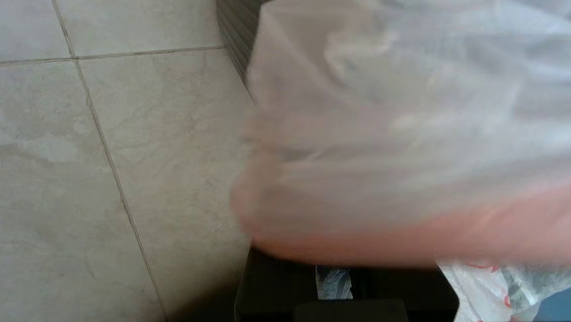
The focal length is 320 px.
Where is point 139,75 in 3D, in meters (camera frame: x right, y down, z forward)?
(-0.144, -0.084, 0.319)

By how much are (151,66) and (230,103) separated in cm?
8.9

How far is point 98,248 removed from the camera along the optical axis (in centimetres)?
41.5

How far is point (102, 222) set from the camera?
0.40 metres

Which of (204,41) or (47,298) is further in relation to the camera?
(47,298)

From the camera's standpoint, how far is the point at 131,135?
1.147ft

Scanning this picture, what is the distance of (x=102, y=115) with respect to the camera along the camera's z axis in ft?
1.08

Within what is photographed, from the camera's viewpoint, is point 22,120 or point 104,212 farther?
point 104,212

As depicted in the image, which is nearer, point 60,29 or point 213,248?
point 60,29

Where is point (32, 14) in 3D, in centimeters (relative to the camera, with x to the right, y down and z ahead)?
(-20.8, -12.0, 26.8)

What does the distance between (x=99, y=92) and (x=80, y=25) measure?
0.06m

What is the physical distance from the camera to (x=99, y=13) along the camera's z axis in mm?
282

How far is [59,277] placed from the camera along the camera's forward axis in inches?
16.43

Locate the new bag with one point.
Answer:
(422,102)

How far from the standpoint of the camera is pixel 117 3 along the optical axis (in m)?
0.28

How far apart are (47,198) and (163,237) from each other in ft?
0.47

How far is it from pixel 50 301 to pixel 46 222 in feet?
0.45

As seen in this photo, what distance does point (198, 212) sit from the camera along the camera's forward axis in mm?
439
